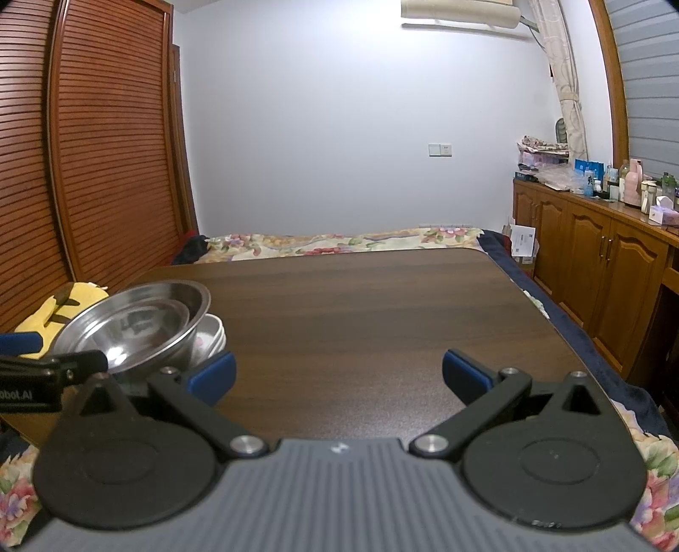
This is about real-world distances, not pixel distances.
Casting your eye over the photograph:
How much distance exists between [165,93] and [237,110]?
3.251ft

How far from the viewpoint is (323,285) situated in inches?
17.78

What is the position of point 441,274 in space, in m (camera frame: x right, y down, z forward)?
(0.148, -0.008, 0.455)

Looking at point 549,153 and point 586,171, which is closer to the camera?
point 586,171

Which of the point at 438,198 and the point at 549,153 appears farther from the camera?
the point at 438,198

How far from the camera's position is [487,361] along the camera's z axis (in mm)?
263

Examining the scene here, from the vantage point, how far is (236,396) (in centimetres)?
25.1

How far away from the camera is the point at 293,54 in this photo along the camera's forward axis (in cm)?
185.4

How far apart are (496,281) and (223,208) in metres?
2.357

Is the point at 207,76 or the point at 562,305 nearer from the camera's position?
the point at 562,305

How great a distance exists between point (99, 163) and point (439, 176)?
2.075 meters

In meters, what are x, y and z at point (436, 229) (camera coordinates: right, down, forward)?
(0.475, -0.250, 1.534)

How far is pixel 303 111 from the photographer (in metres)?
2.031

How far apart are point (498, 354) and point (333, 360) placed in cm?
15.9

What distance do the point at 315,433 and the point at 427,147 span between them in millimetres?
2218

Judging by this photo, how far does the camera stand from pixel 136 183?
1.062 meters

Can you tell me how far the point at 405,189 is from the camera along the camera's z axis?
2.195m

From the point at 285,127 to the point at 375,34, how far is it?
3.218 feet

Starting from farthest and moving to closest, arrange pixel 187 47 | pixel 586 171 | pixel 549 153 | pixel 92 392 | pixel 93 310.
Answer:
pixel 187 47 → pixel 549 153 → pixel 586 171 → pixel 93 310 → pixel 92 392

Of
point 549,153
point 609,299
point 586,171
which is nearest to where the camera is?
point 609,299

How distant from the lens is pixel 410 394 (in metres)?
0.240

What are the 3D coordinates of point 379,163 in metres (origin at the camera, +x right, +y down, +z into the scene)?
(0.265, -0.828, 2.138)

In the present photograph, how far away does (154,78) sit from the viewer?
41.43 inches
